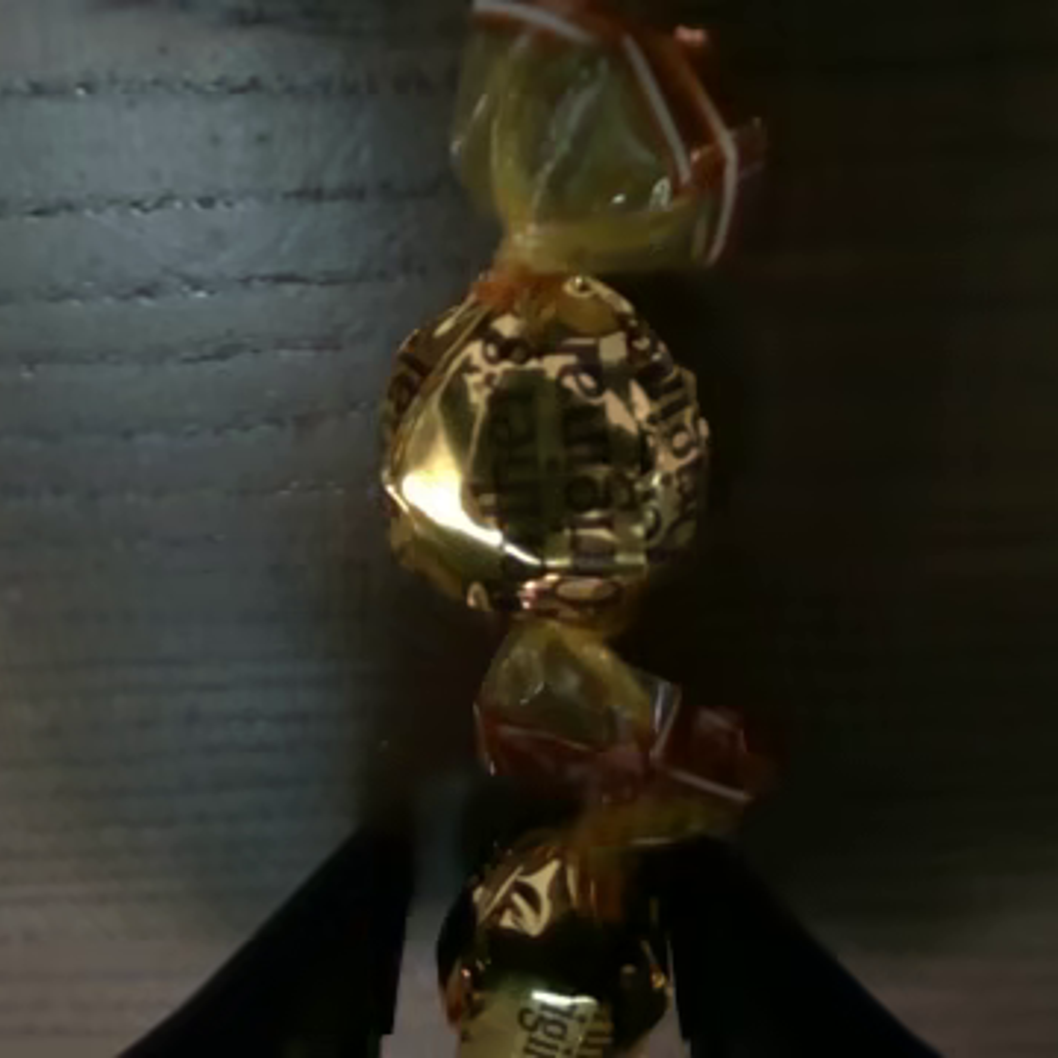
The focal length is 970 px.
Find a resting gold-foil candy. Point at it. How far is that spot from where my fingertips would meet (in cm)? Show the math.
Where the fingertips would meet: at (552, 834), depth: about 9.9 cm
Resting gold-foil candy: at (545, 424), depth: about 6.3 cm
Ahead = object depth - fingertip depth = 6.3 - 9.9 = -3.6 cm
Right of the fingertips: about -0.1 cm
Down from the fingertips: about -3.8 cm
Straight-line distance = sqrt(ahead^2 + right^2 + down^2) = sqrt((-3.6)^2 + (-0.1)^2 + (-3.8)^2) = 5.2 cm
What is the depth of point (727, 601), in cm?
8.3
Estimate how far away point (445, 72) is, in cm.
6.6
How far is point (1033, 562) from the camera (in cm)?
8.2
